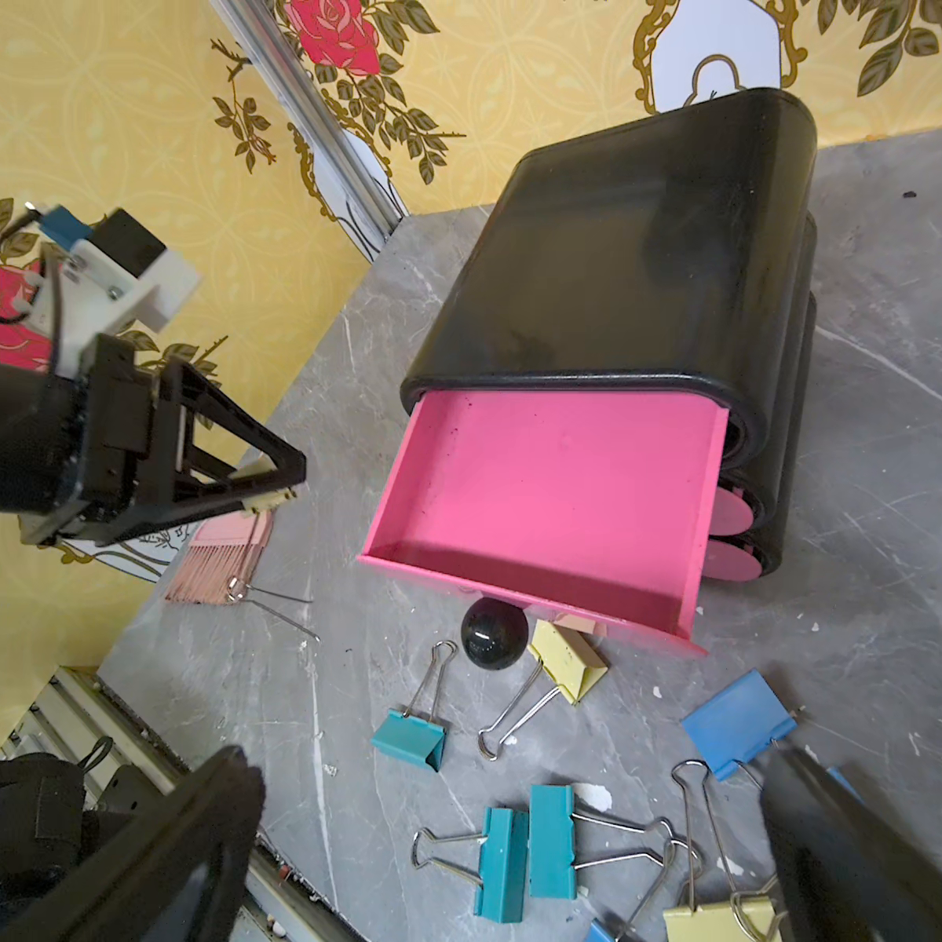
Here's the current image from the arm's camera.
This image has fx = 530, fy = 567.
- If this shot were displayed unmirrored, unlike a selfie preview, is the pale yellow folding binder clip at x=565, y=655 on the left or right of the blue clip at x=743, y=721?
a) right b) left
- b
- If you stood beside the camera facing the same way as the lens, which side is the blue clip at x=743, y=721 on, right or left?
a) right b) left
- a
